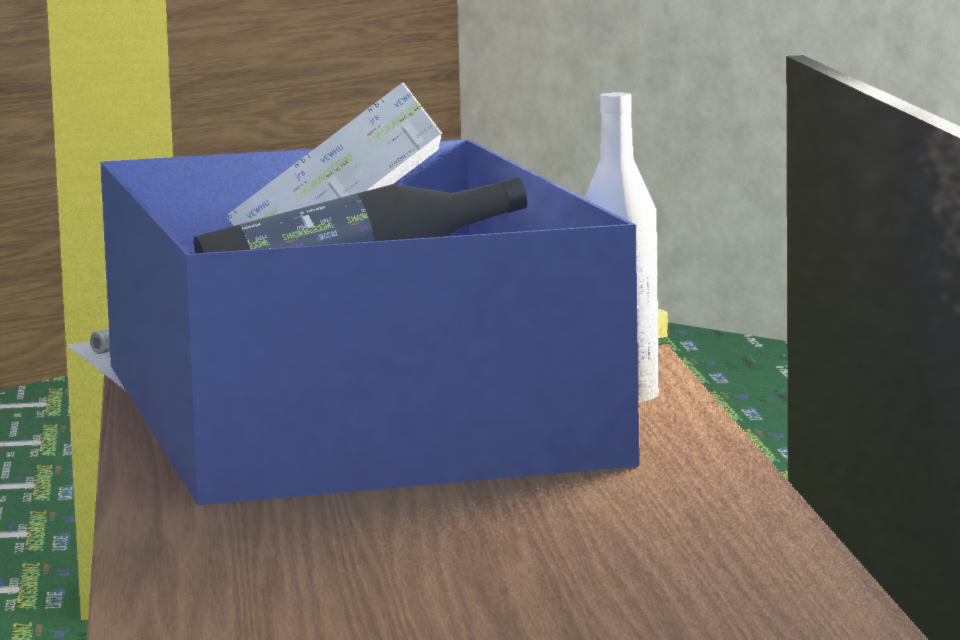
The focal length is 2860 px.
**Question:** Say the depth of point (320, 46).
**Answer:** About 6.37 meters.

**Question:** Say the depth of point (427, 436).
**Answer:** About 2.51 meters.

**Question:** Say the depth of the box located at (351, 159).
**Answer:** About 2.70 meters.

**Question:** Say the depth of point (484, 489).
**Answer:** About 2.50 meters.

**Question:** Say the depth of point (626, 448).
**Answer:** About 2.56 meters.

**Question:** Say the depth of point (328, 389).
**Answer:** About 2.48 meters.

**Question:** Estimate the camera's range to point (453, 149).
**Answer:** The camera is 3.09 meters from point (453, 149).

